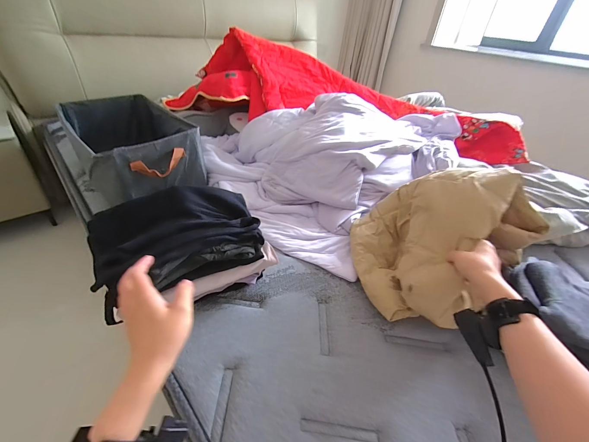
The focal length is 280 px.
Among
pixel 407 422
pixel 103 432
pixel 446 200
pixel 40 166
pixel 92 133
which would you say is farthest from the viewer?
pixel 40 166

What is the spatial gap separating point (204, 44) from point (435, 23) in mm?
1835

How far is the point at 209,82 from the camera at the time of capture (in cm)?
109.2

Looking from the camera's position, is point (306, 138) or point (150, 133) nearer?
point (306, 138)

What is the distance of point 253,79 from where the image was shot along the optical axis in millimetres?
1066

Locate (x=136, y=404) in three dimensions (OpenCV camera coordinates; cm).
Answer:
(-15.1, 17.5, 26.4)

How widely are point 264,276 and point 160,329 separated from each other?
34.8 centimetres

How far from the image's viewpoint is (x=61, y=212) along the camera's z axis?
146.8cm

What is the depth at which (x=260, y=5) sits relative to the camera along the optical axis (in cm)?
185.1

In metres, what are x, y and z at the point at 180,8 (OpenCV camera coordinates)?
(-0.609, -1.136, 1.477)

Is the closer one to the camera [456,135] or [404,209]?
[404,209]

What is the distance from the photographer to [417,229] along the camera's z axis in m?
0.580

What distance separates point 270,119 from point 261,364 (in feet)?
2.659

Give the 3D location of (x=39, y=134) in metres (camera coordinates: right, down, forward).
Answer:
(-1.157, -0.394, 1.250)

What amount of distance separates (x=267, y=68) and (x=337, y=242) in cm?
78.7

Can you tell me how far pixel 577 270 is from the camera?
0.781m

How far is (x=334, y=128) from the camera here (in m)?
0.910

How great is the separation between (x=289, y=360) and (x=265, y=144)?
0.729 metres

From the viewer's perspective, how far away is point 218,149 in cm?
101.6

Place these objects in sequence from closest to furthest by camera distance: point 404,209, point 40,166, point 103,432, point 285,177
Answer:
point 103,432 → point 404,209 → point 285,177 → point 40,166

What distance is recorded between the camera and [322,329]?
0.559 meters

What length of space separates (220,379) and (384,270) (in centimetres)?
38.9

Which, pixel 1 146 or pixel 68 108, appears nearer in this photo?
pixel 68 108
